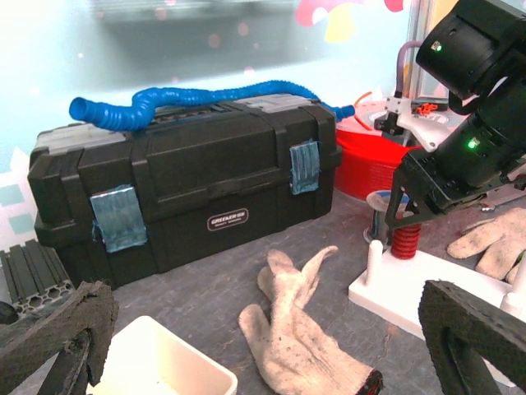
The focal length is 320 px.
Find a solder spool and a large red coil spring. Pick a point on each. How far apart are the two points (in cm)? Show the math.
Solder spool: at (376, 199), depth ~ 45.5 cm
Large red coil spring: at (406, 238), depth ~ 39.2 cm
Offset in the image plane ~ 5.0 cm
Depth offset = 45.5 - 39.2 = 6.3 cm
Total distance = sqrt(offset in the image plane**2 + depth offset**2) = sqrt(5.0**2 + 6.3**2) = 8.0 cm
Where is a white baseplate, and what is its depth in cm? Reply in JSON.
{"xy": [393, 292], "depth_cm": 35.5}
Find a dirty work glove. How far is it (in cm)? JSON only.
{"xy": [300, 361], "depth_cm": 27.6}
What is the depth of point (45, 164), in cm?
33.1
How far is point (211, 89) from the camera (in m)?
0.581
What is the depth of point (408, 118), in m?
0.333
